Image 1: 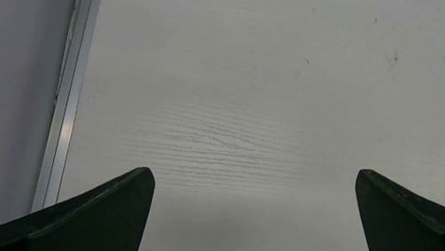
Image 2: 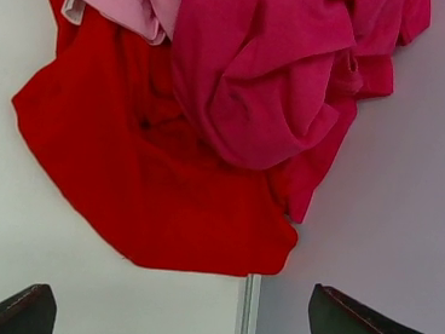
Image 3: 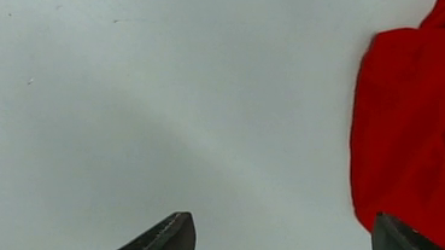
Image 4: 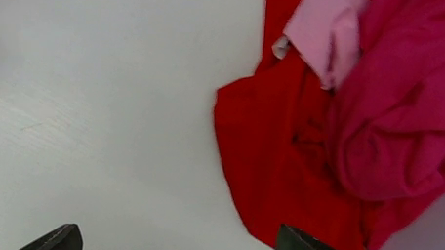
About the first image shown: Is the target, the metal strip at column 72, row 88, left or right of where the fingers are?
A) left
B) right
A
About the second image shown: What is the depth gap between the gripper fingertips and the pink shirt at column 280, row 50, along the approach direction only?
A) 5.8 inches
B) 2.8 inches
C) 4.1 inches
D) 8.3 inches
D
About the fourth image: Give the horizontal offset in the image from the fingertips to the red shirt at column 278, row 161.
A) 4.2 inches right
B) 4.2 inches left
A
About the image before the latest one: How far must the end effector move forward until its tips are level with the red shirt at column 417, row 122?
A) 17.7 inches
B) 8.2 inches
B
